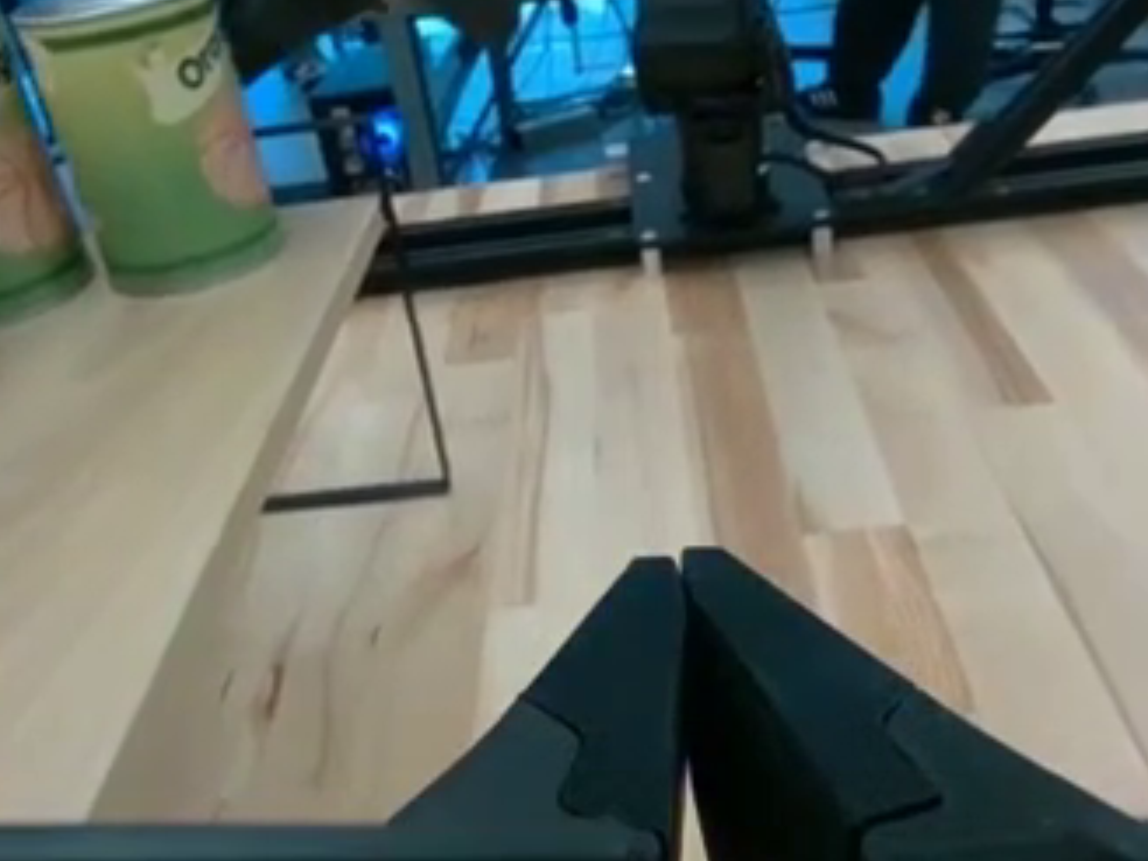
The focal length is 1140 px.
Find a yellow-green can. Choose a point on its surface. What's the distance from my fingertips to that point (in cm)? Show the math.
Where the fingertips would meet: pixel (673, 603), depth ≈ 11.0 cm
Yellow-green can: pixel (124, 36), depth ≈ 35.9 cm
Forward = object depth - fingertip depth = 35.9 - 11.0 = 24.9 cm
Right of the fingertips ≈ -15.1 cm
Down from the fingertips ≈ -13.6 cm
Straight-line distance = √(forward² + right² + down²) = √(24.9² + (-15.1)² + (-13.6)²) = 32.1 cm
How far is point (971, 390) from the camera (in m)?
0.555
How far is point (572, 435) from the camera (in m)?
0.571
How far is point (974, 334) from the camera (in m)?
0.603
